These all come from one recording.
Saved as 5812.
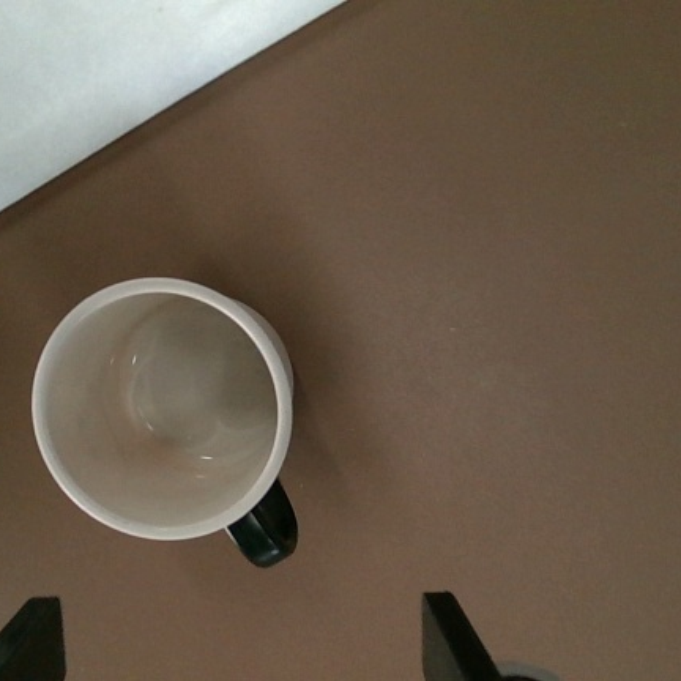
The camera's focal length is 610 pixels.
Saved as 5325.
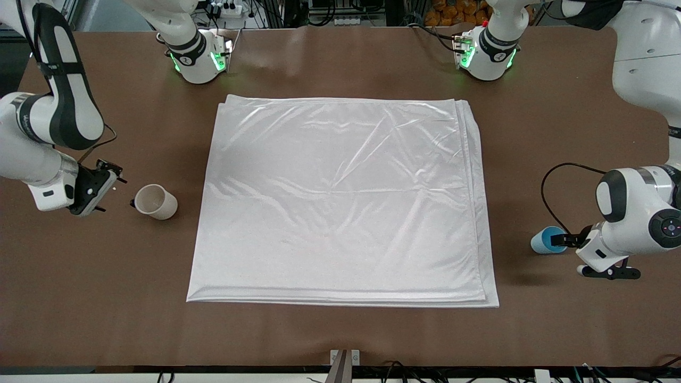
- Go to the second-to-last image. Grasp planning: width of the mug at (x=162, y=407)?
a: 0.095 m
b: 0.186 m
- a
